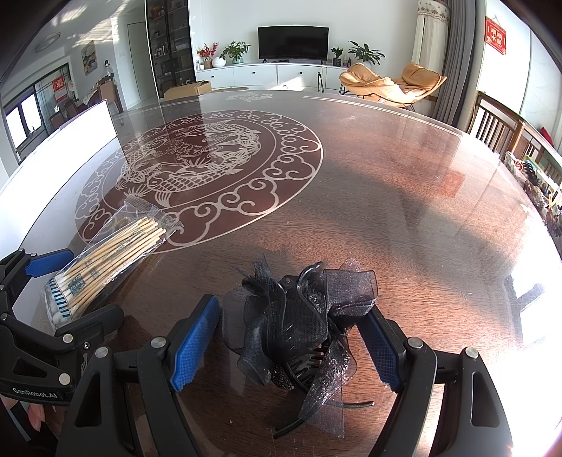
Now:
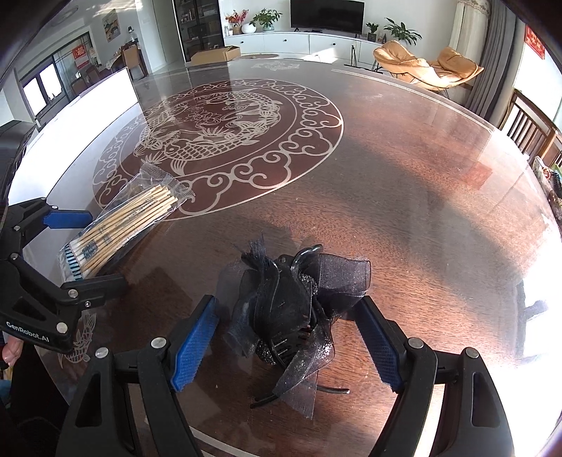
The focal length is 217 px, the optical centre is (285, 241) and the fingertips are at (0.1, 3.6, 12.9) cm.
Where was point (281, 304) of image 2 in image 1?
[291, 325]
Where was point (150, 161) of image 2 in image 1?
[133, 194]
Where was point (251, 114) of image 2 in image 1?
[231, 144]
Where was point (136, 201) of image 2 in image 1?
[123, 233]
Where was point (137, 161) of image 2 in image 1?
[120, 195]
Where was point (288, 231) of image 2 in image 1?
[284, 254]
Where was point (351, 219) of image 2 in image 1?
[344, 236]
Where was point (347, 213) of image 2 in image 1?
[339, 231]
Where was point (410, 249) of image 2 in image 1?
[404, 257]
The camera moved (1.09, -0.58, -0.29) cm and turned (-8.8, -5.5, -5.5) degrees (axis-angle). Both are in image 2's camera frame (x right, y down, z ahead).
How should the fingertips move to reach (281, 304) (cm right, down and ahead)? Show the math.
Match in image 1: (291, 325)
Lens distortion: small
With the camera's turn undone = (291, 325) rotated by (8.8, 5.5, 5.5) degrees = (305, 290)
Parallax in x = 305 - 281 = 24 px
Pixels from centre = 305 - 285 = 20 px
Depth = (focal length * move right - pixels from centre * move ahead) / parallax = (217 * 1.09 - 20 * (-0.29)) / 24 = (236.53 - (-5.8)) / 24 = 242.33 / 24 = 10.1 cm
Right of the camera = (x - centre x) * depth / focal length = (281 - 285) * 10.1 / 217 = -0.2 cm
Down from the camera = (y - centre y) * depth / focal length = (304 - 241) * 10.1 / 217 = 2.9 cm
From the fingertips = (right, down, depth) - fingertips = (-0.2, 2.9, 10.1) - (0.1, 3.6, 12.9) = (-0.3, -0.7, -2.8) cm
Is that point where the fingertips would close? maybe
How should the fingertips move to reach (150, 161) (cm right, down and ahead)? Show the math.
Match in image 1: (133, 194)
Lens distortion: too large to triangulate
Depth ~ 19.6 cm
Right of the camera ~ -15.1 cm
Down from the camera ~ -9.0 cm
From the fingertips = (right, down, depth) - fingertips = (-15.1, -9.0, 19.6) - (0.1, 3.6, 12.9) = (-15.2, -12.6, 6.7) cm
Is that point where the fingertips would close? no
